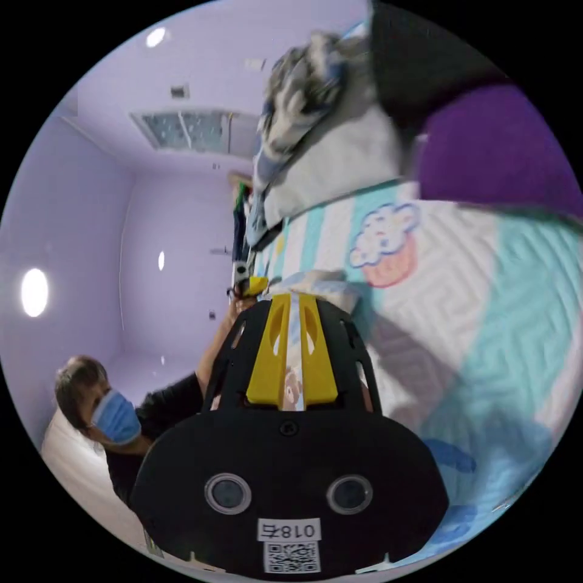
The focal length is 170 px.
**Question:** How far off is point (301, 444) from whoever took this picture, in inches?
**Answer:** It's 1.6in away.

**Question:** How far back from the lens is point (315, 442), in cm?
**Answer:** 4.0cm or so.

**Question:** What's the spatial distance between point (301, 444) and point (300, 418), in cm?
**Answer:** About 0.9cm.

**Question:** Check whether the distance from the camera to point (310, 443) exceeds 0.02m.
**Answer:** Yes

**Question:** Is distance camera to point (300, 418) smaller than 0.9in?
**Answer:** No

